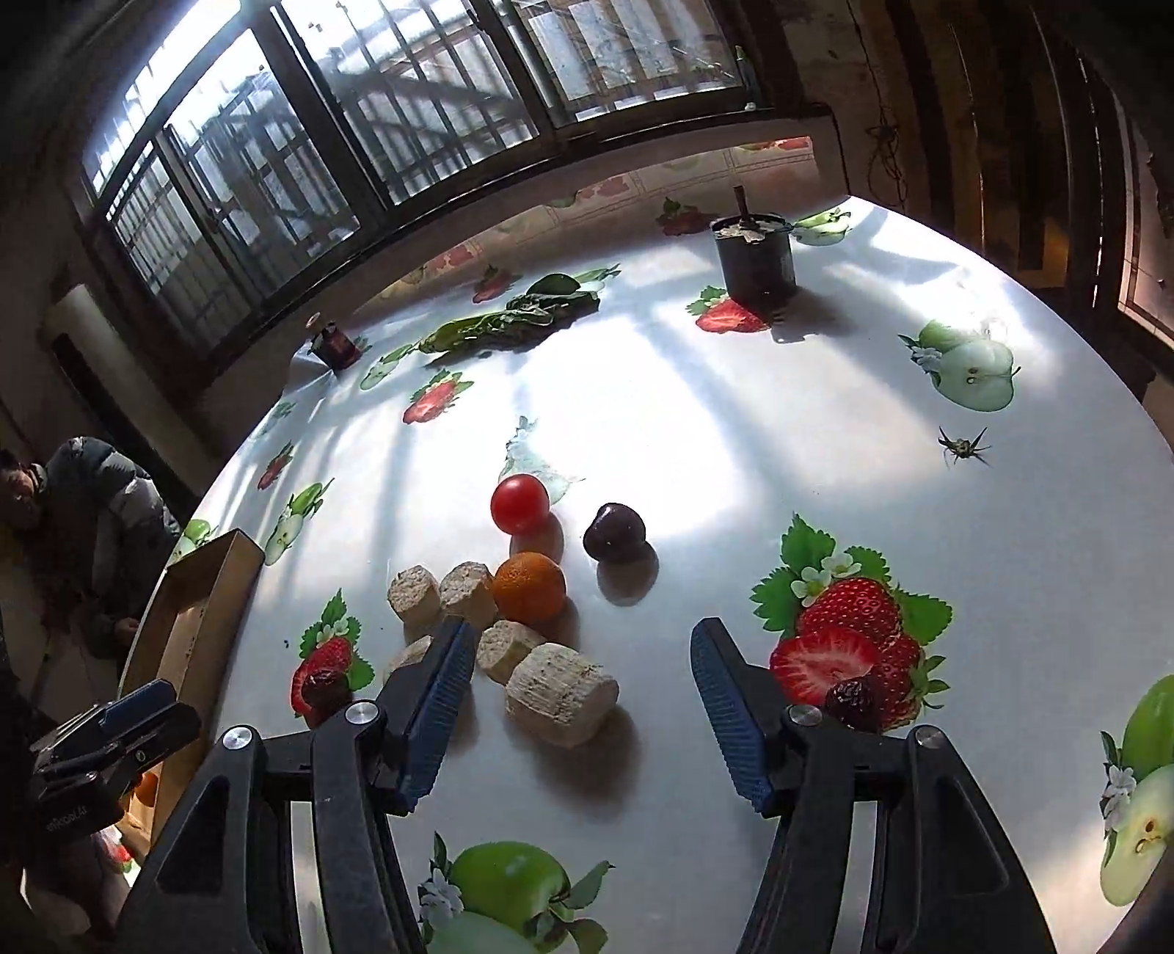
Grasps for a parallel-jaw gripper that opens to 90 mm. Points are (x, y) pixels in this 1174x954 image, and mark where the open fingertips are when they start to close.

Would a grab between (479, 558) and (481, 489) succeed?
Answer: No

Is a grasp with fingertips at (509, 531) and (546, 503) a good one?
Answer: No

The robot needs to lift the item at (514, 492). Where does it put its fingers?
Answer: [[486, 547], [570, 486]]

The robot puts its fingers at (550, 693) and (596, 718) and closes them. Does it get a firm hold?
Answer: No

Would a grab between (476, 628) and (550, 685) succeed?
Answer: No

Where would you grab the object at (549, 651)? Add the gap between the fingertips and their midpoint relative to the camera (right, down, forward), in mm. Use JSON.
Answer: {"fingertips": [[506, 668], [656, 740]], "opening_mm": 66, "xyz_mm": [-2, 69, 148]}

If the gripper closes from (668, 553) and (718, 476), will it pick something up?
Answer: No

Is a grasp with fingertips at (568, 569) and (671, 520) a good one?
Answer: Yes

